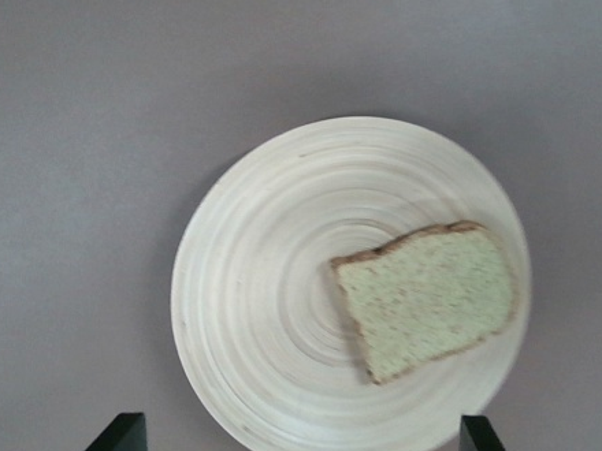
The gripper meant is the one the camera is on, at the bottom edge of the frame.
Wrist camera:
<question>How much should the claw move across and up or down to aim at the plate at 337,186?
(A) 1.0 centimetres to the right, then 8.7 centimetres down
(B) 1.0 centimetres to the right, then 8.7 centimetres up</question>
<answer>B</answer>
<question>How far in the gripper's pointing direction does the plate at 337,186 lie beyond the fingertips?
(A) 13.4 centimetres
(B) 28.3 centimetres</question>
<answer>B</answer>
